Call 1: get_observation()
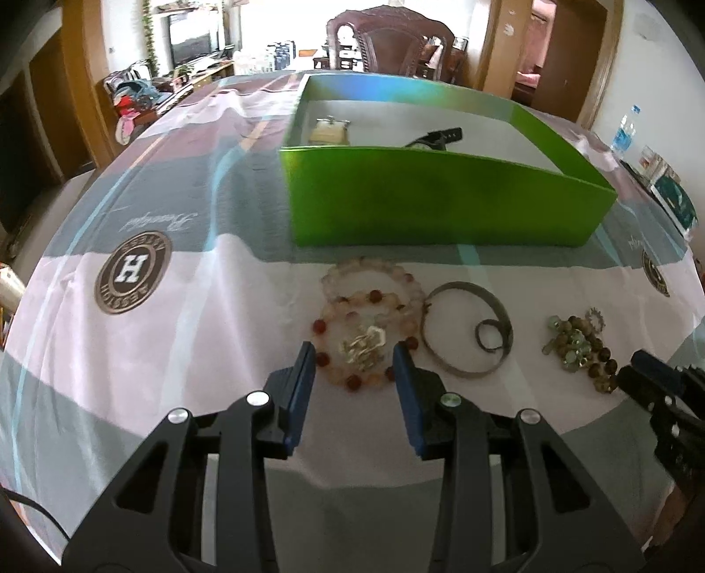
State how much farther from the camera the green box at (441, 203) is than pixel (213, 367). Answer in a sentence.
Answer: The green box at (441, 203) is farther from the camera than pixel (213, 367) by 2.7 cm.
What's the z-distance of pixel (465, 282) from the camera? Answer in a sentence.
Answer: From the viewpoint of this photo, pixel (465, 282) is 16.4 cm away.
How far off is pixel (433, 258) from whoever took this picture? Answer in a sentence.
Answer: From the look of it, pixel (433, 258) is 17.9 cm from the camera.
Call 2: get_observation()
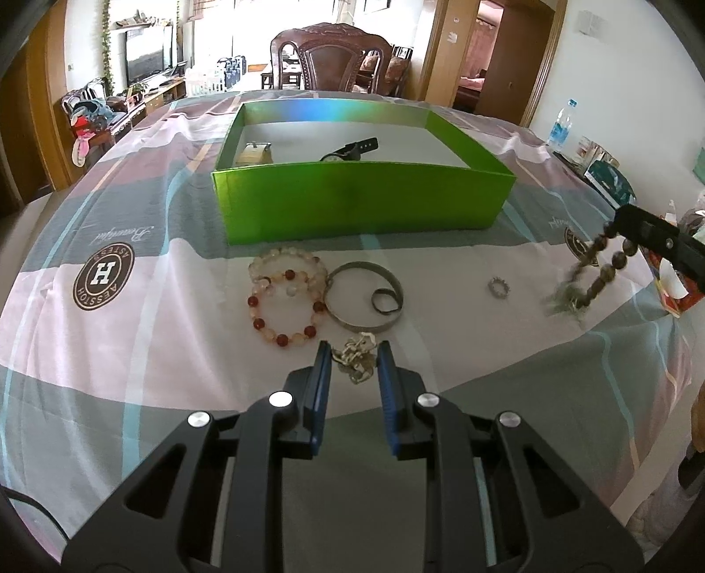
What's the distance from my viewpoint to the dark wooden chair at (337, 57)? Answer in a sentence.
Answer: The distance from the camera to the dark wooden chair at (337, 57) is 75.1 cm.
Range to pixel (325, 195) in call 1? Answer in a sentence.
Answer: The distance between the lens and pixel (325, 195) in call 1 is 14.5 cm.
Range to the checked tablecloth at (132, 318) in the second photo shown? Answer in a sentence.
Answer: In camera coordinates, the checked tablecloth at (132, 318) in the second photo shown has a depth of 15.6 cm.
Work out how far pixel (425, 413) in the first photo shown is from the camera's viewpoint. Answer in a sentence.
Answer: Pixel (425, 413) in the first photo shown is at a depth of 7.2 cm.
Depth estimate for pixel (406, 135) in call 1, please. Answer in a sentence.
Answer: Pixel (406, 135) in call 1 appears at a camera distance of 28.4 cm.
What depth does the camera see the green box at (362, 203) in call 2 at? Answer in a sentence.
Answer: The green box at (362, 203) in call 2 lies at roughly 21.3 cm from the camera.
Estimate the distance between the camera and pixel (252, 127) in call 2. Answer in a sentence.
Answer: In camera coordinates, pixel (252, 127) in call 2 has a depth of 30.5 cm.
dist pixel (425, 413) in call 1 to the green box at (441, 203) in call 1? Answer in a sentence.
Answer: A string stretched from pixel (425, 413) in call 1 to the green box at (441, 203) in call 1 would measure 12.4 cm.
